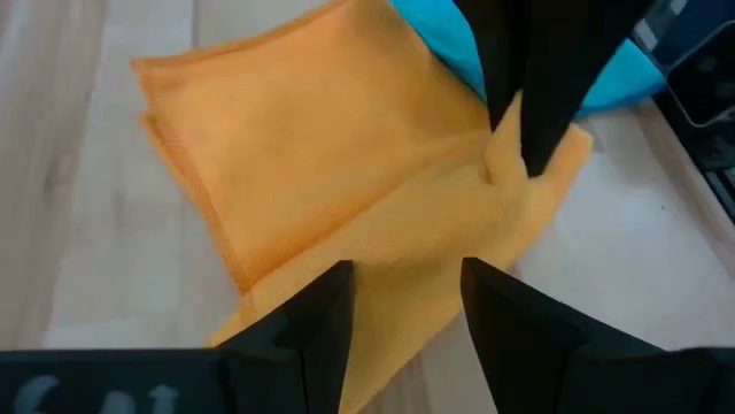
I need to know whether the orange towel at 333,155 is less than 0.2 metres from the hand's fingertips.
Yes.

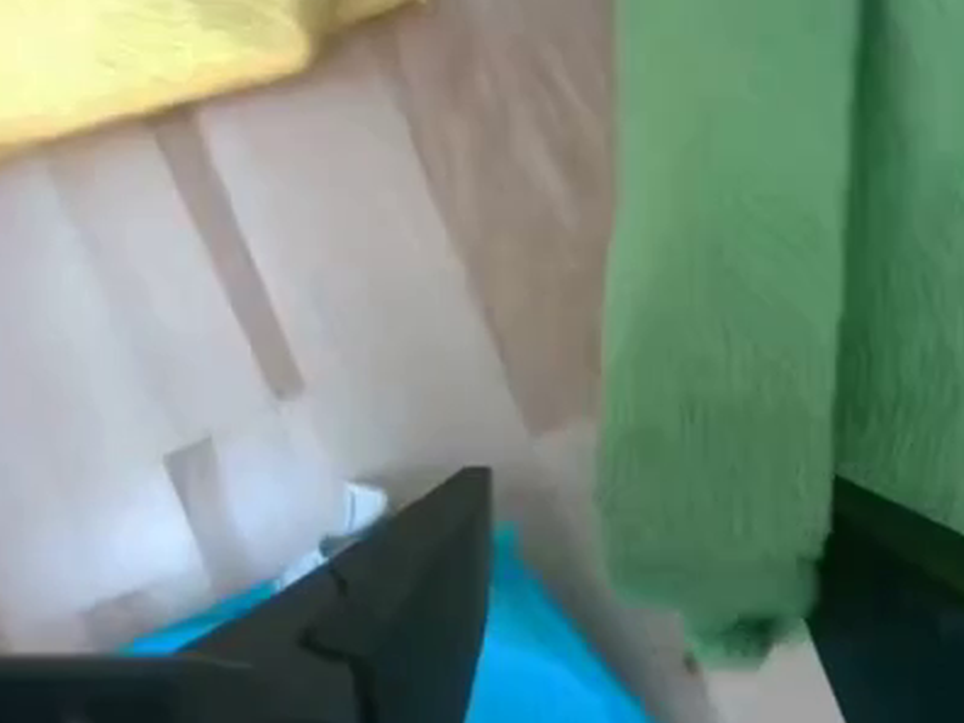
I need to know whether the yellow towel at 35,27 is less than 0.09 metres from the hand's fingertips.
No.

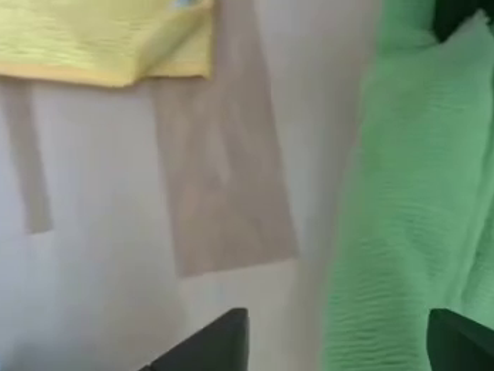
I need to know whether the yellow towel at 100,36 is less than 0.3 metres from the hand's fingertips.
Yes.

